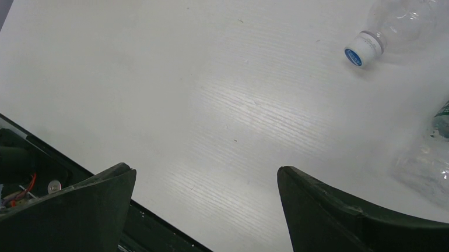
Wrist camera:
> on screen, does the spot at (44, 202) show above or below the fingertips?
In the camera image, the spot at (44, 202) is below the fingertips.
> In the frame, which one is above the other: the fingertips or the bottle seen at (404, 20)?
In the frame, the bottle seen at (404, 20) is above the fingertips.
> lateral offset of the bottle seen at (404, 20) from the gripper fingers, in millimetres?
The lateral offset of the bottle seen at (404, 20) from the gripper fingertips is 227 millimetres right.
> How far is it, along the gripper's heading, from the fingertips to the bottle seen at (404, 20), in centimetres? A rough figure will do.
The forward distance from the fingertips along the tool axis to the bottle seen at (404, 20) is 21 centimetres.
